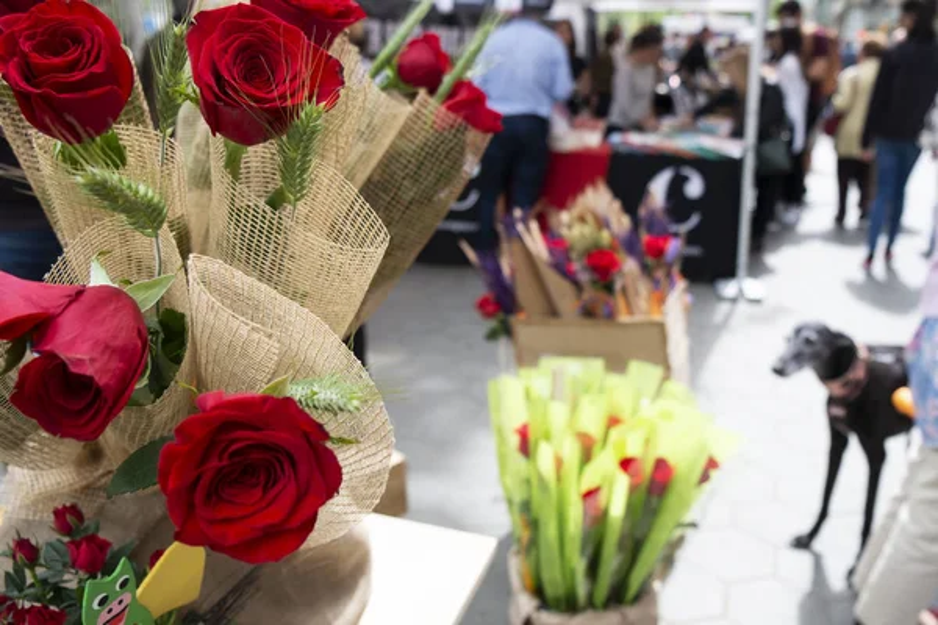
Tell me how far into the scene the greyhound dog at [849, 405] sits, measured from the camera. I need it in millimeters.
4942 millimeters

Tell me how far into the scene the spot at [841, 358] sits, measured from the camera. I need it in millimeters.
4876 millimeters

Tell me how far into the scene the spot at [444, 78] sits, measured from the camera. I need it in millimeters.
3278 millimeters

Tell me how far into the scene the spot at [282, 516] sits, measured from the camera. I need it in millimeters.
2813 millimeters

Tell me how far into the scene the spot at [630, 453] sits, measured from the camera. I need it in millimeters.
3861 millimeters

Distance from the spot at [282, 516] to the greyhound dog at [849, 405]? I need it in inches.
107.7 inches

